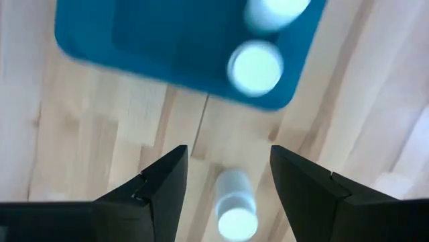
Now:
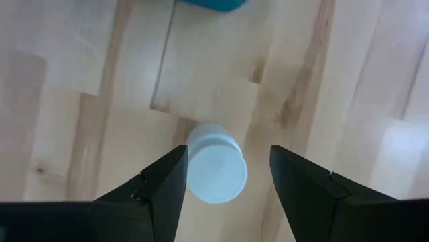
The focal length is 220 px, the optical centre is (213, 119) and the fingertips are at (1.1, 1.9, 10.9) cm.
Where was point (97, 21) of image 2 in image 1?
[153, 96]
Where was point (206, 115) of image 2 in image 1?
[231, 162]
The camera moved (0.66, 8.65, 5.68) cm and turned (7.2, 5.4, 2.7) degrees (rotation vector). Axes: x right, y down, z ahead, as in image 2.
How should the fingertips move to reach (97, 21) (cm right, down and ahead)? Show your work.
Match in image 1: (153, 96)
Lens distortion: small
With the camera's turn undone = (153, 96) rotated by (-7.2, -5.4, -2.7) degrees = (130, 127)
Shift in y = 127 − 21 = 106 px
Pixels from centre = 127 − 119 = 8 px
Depth = (focal length × move down − pixels from centre × move ahead) / shift = (220 × 8.65 − 8 × 5.68) / 106 = (1903 − 45.44) / 106 = 1857.56 / 106 = 17.5 cm
Right of the camera = (x − centre x) × depth / focal length = (97 − 213) × 17.5 / 220 = -9.2 cm
Down from the camera = (y − centre y) × depth / focal length = (21 − 119) × 17.5 / 220 = -7.8 cm
Offset = (right, down, depth) − fingertips = (-9.2, -7.8, 17.5) − (1.1, 1.9, 10.9) = (-10.3, -9.7, 6.6) cm
Is that point where the fingertips would close? no
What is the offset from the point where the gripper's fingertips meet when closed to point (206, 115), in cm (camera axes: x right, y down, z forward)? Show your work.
Match in image 1: (231, 162)
Lens distortion: small
With the camera's turn undone = (231, 162) rotated by (-7.2, -5.4, -2.7) degrees = (213, 191)
Shift in y = 191 − 115 = 76 px
Pixels from centre = 191 − 119 = 72 px
Depth = (focal length × move down − pixels from centre × move ahead) / shift = (220 × 8.65 − 72 × 5.68) / 76 = (1903 − 408.96) / 76 = 1494.04 / 76 = 19.7 cm
Right of the camera = (x − centre x) × depth / focal length = (206 − 213) × 19.7 / 220 = -0.6 cm
Down from the camera = (y − centre y) × depth / focal length = (115 − 119) × 19.7 / 220 = -0.4 cm
Offset = (right, down, depth) − fingertips = (-0.6, -0.4, 19.7) − (1.1, 1.9, 10.9) = (-1.7, -2.3, 8.8) cm
Is that point where the fingertips would close? no
